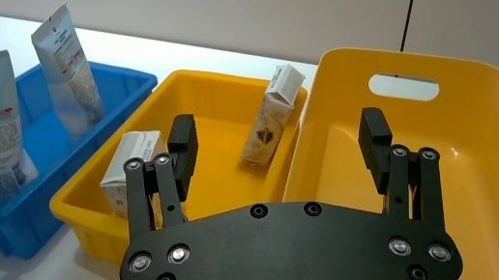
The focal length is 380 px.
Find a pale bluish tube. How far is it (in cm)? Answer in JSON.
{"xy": [68, 61], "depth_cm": 40.8}
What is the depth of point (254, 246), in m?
0.111
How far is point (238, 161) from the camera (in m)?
0.456
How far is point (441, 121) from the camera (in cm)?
46.2
